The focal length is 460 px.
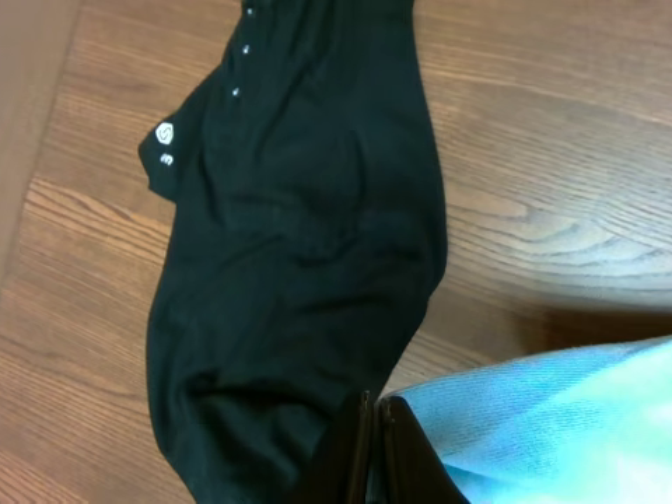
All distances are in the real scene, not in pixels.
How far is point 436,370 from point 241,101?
0.923 ft

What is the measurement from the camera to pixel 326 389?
1.243 feet

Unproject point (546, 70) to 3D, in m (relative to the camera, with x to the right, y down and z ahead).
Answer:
(0.165, -0.142, 0.340)

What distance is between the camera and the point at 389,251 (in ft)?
1.165

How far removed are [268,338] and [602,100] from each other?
32.8cm

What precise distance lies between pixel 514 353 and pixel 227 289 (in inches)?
9.74

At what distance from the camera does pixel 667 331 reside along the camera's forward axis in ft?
1.021

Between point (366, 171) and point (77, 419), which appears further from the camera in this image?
point (77, 419)

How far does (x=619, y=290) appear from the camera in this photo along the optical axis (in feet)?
1.058

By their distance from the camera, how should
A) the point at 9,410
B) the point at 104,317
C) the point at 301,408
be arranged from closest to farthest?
the point at 301,408, the point at 104,317, the point at 9,410

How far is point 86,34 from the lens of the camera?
474 mm

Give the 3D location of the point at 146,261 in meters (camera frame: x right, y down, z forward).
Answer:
(-0.179, 0.009, 0.451)

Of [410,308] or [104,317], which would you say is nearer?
[410,308]

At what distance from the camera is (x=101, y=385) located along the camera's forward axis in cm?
46.7

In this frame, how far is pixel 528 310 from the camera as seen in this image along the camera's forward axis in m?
0.343

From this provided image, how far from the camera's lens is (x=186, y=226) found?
16.48 inches

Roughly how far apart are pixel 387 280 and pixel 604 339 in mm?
172

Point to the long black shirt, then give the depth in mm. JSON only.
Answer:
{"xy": [310, 240], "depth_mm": 374}
